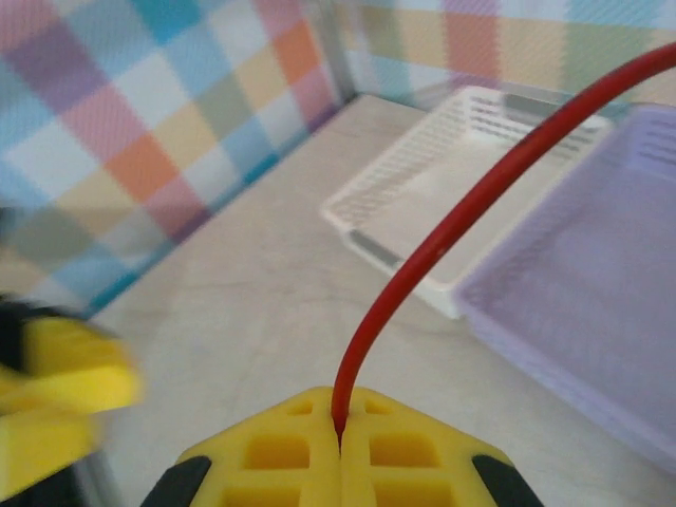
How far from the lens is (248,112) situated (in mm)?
752

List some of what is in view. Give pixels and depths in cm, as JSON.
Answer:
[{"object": "baskets", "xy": [592, 284], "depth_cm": 44.1}]

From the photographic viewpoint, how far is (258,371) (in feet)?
1.669

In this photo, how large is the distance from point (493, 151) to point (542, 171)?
8.1cm

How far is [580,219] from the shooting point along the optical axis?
490mm

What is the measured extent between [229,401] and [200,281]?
214 mm

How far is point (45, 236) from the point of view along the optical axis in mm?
618

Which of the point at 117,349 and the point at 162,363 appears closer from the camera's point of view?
the point at 117,349

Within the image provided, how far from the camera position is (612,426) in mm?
336

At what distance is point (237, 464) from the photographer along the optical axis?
0.063m

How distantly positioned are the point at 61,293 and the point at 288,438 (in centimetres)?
74.2

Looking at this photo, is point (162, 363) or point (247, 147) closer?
point (162, 363)

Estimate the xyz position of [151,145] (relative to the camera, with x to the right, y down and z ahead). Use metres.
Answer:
(-0.291, -0.176, 0.662)

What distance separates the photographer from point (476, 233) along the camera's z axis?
20.71 inches

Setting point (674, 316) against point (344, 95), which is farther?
point (344, 95)

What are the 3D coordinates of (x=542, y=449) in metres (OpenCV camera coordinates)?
(0.187, 0.174, 0.367)

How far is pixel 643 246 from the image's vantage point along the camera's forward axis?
447 millimetres

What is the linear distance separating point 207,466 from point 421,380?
40.6 cm
